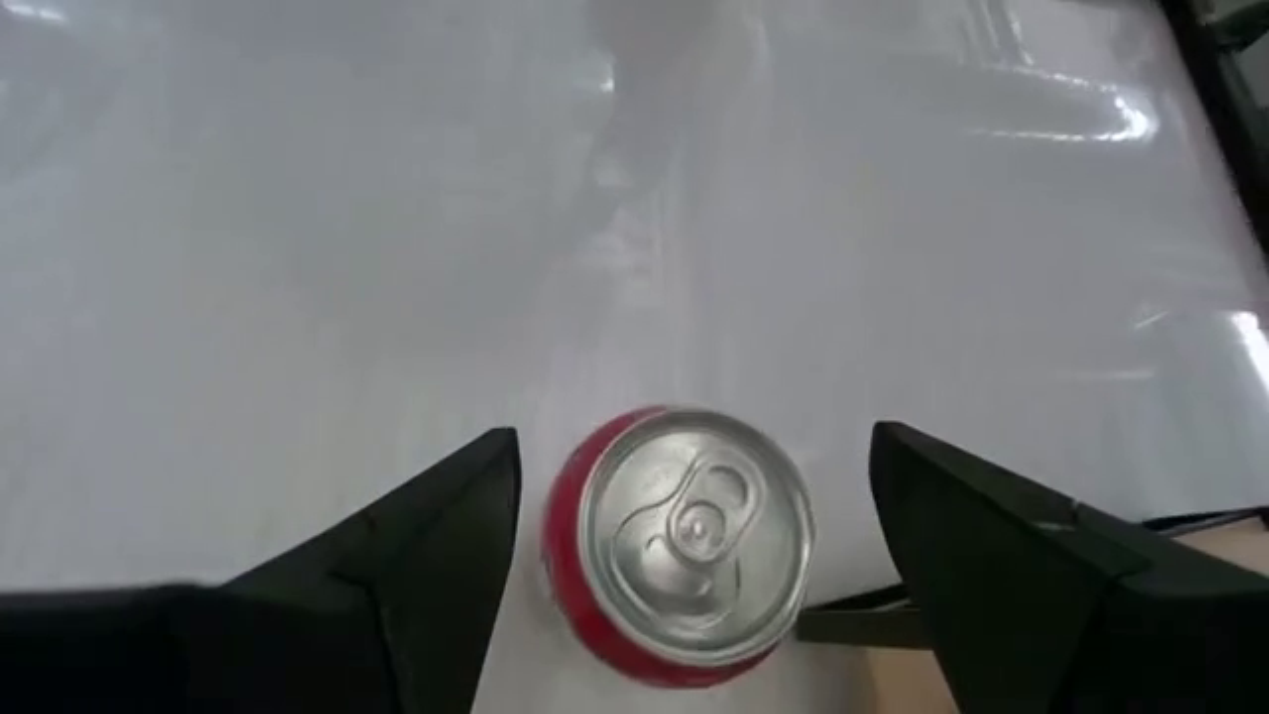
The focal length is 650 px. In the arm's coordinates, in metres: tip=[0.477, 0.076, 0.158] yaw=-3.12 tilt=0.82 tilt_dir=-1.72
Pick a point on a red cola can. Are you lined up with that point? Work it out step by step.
Red cola can: at (681, 526)
Where the gripper would land if it went straight down: (647, 507)
Error right in the picture: about 0.007 m
Error up in the picture: about -0.004 m
Picture right, in the arm's axes = (cos(yaw), sin(yaw)) = (cos(-3.12), sin(-3.12)) = (-1.000, -0.022)
Picture up, in the arm's axes = (-sin(yaw), cos(yaw)) = (0.022, -1.000)
Move = error right * picture right + error up * picture up = 0.007 * (-1.000, -0.022) + (-0.004) * (0.022, -1.000) = (-0.007, 0.004) m
New position = tip + move = (0.477, 0.076) + (-0.007, 0.004) = (0.470, 0.080) m
Distance to move = sqrt((-0.007)^2 + 0.004^2) = 0.008 m
Lined up (within 0.02 m)? 0.008 < 0.02, so yes
